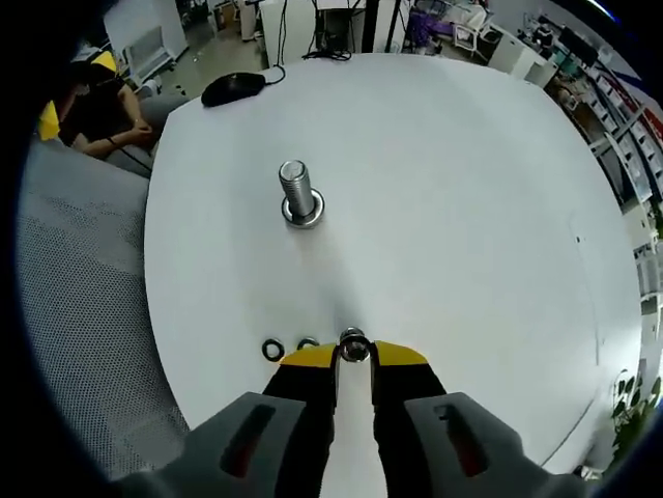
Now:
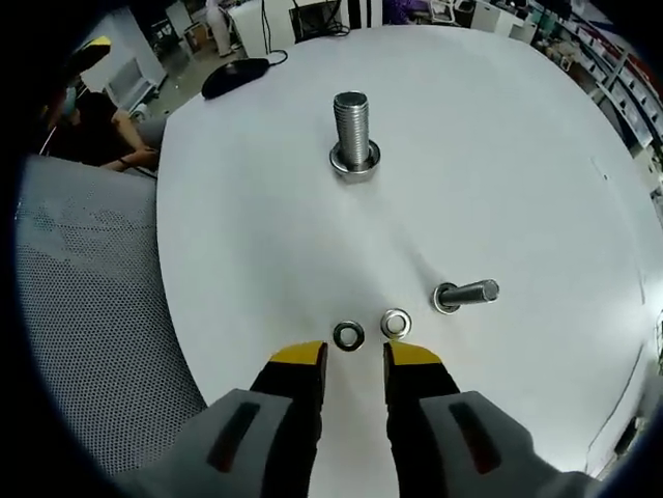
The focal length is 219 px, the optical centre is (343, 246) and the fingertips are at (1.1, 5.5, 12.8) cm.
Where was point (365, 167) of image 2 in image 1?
[308, 219]
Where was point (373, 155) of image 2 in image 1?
[317, 208]
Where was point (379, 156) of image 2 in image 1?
[325, 210]
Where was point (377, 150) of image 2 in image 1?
[322, 204]
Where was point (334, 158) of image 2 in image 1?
[285, 206]
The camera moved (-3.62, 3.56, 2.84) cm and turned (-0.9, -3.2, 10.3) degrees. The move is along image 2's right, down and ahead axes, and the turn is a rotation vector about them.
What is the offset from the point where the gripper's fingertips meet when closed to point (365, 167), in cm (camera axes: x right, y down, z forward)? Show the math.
Match in image 1: (308, 219)
Lens distortion: too large to triangulate
Estimated depth ≈ 14.6 cm
Right of the camera ≈ 1.5 cm
Down from the camera ≈ -5.6 cm
Offset = (right, down, depth) − fingertips = (1.5, -5.6, 14.6) − (1.1, 5.5, 12.8) = (0.4, -11.1, 1.8) cm
Would closing now pinch that exact spot? no
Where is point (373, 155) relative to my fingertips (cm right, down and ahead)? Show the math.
Match in image 1: (317, 208)
Lens distortion: too large to triangulate
Estimated depth ≈ 14.6 cm
Right of the camera ≈ 2.1 cm
Down from the camera ≈ -6.6 cm
Offset = (right, down, depth) − fingertips = (2.1, -6.6, 14.6) − (1.1, 5.5, 12.8) = (1.0, -12.1, 1.8) cm
Would closing now pinch that exact spot? no
